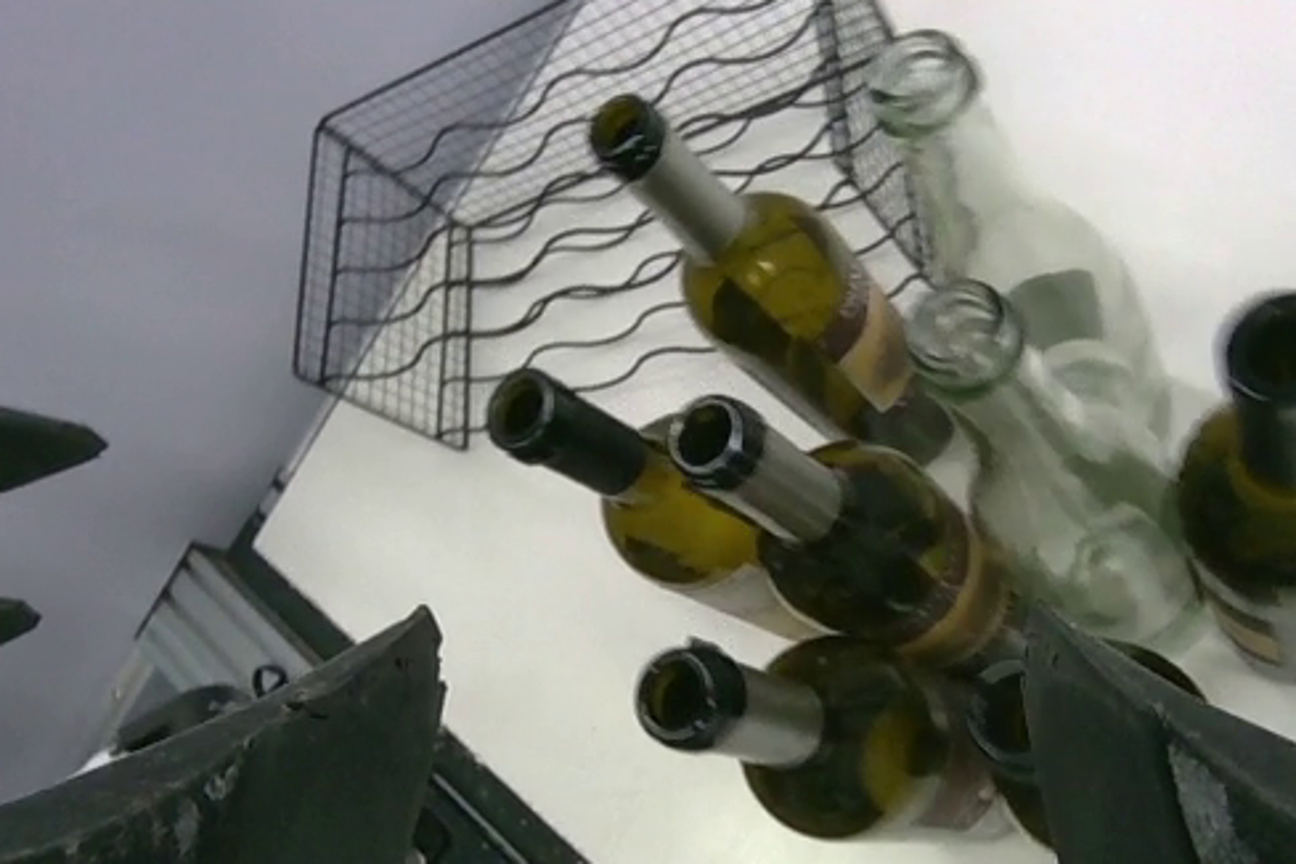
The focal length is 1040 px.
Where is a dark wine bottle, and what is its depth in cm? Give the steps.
Pixel: (867, 547)
Endpoints: (784, 598), (915, 467)
Size in pixels = √((915 − 784)² + (598 − 467)²) = 185 px
Physical size ≈ 6.8 cm
Depth = focal length × physical size ÷ size in pixels = 1040 × 6.8 ÷ 185 = 38.2 cm
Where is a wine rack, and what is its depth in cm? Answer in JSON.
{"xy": [475, 253], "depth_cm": 82.1}
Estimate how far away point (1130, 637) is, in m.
0.443
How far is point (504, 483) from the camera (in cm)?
73.3
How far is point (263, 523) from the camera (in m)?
0.841
